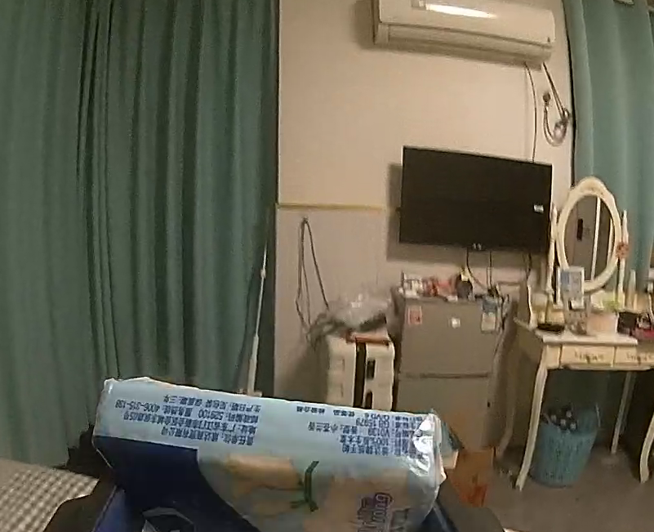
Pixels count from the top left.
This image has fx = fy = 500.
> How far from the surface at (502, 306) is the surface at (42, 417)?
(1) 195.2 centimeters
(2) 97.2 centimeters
(1) 195.2 centimeters
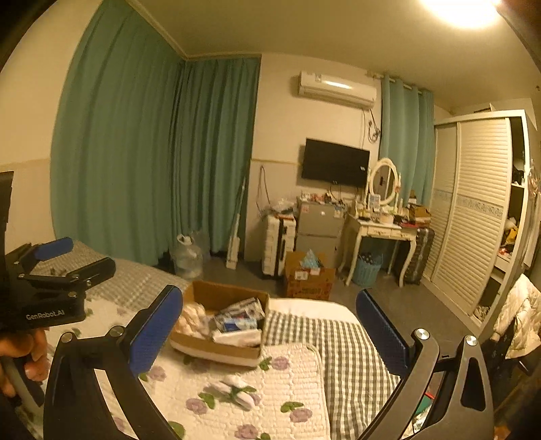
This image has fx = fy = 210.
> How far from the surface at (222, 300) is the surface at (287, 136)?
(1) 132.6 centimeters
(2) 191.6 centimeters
(2) 191.6 centimeters
